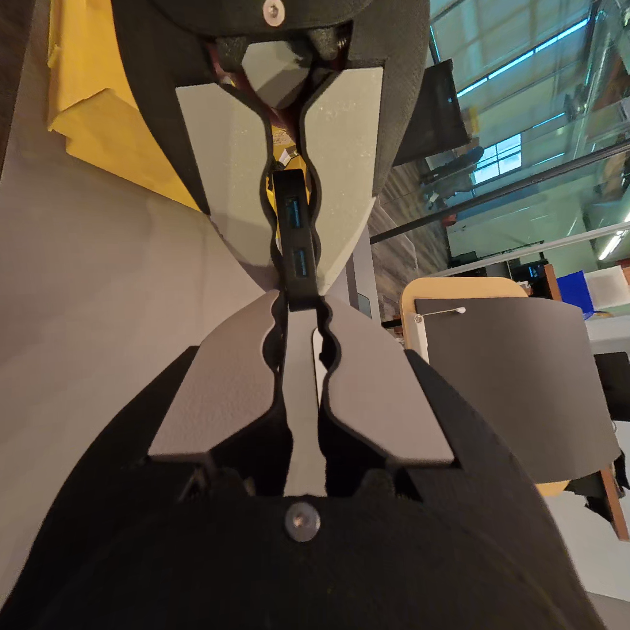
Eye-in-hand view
Give me the depth of the spot at (438, 285). In m, please. No need to be exact.
0.5 metres
Need depth of the spot at (591, 432) from the camera. In m, please. No need to be exact.
0.5 metres
the spot at (223, 455) or the spot at (596, 572) nearer to camera
the spot at (223, 455)
Is it the spot at (599, 130) or the spot at (423, 117) that's farther from the camera?
the spot at (599, 130)
how far the spot at (605, 473) from the spot at (223, 455)
In m, please. No need to be exact.
1.9 metres
